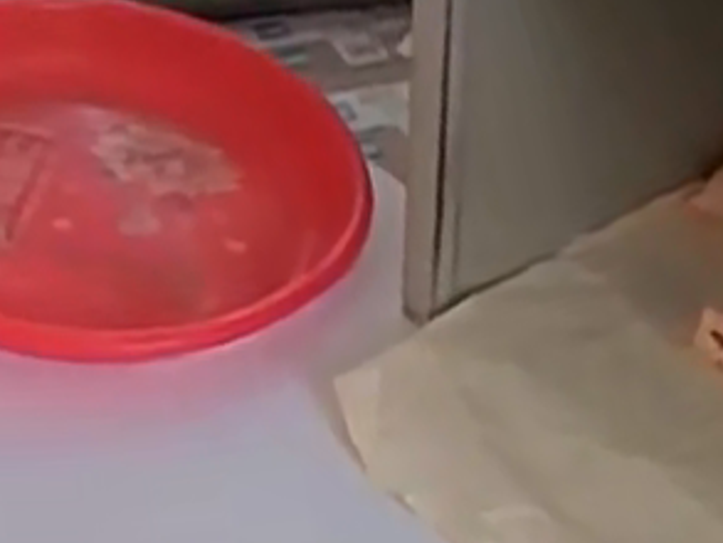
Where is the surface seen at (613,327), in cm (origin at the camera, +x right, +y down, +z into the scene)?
(9.6, 2.2, 64.1)

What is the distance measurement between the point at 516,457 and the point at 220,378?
12.2 cm

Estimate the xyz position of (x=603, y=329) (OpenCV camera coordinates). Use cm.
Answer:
(9.2, 2.3, 64.0)

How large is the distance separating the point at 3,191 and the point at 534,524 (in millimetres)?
277

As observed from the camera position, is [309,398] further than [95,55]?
No

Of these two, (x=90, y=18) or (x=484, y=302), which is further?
(x=90, y=18)

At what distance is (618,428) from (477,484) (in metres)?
0.06

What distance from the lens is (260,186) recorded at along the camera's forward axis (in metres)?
0.72

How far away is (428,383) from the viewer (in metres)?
0.61

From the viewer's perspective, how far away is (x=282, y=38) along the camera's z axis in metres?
0.93

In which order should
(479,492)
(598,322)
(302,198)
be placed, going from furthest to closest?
(302,198), (598,322), (479,492)

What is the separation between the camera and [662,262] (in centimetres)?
67.6

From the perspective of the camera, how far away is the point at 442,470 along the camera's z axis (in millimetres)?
577

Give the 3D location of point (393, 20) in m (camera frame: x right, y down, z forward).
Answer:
(0.016, -0.136, 0.903)

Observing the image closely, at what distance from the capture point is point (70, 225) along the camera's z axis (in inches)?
27.23

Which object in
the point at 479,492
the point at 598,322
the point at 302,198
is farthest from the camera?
the point at 302,198

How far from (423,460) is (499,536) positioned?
0.132 ft

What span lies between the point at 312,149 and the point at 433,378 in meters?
0.17

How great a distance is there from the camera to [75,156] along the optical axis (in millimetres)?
729

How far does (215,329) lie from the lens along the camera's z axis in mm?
622

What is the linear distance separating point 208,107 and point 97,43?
2.33 inches

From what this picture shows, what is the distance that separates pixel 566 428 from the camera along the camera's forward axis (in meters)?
0.59

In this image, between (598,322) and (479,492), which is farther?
(598,322)
